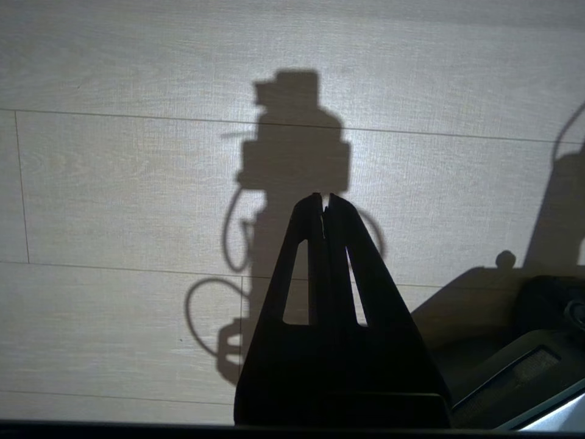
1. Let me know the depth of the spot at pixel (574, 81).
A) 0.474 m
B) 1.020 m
A
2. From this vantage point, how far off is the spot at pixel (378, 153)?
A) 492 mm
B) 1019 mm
A
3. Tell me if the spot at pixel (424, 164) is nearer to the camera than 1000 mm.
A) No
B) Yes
B
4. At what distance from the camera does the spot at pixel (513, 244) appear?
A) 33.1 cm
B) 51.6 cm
B
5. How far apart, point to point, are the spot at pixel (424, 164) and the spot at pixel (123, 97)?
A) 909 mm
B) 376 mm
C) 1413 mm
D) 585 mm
B
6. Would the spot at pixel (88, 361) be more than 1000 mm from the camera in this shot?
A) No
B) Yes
A
